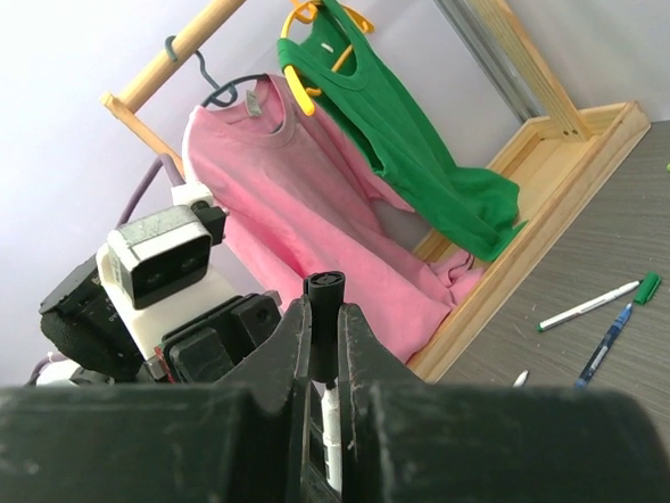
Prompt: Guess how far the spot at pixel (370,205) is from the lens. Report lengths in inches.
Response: 31.4

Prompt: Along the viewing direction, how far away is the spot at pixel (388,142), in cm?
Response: 58.1

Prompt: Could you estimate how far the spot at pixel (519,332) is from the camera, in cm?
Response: 60.1

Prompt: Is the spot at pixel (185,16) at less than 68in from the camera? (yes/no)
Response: yes

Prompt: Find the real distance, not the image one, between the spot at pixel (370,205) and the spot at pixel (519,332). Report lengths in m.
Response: 0.332

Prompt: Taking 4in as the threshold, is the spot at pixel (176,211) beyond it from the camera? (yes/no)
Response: yes

